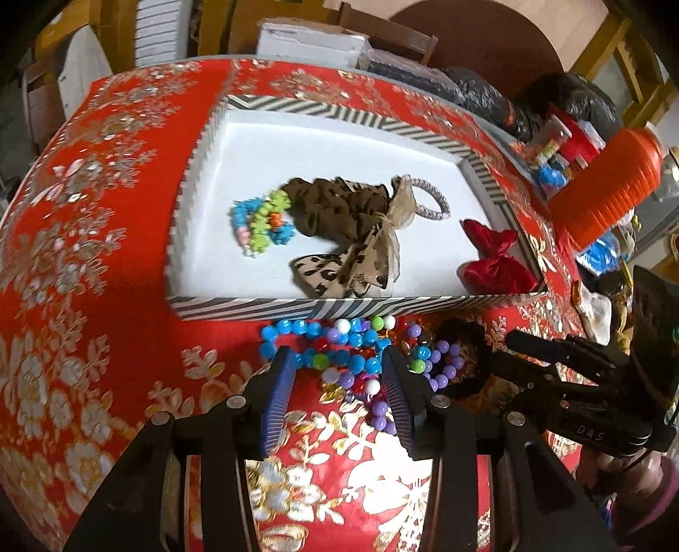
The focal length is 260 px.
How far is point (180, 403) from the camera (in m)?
0.12
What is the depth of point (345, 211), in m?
0.18
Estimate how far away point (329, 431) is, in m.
0.14
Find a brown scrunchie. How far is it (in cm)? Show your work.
Position in the image: (331, 207)
Edges: (292, 202), (377, 214)
Size in pixels = √((377 - 292)² + (214 - 202)²) = 86 px
Physical size ≈ 6.3 cm
Depth = focal length · physical size / size in pixels = 260 · 6.3 / 86 = 19.0 cm
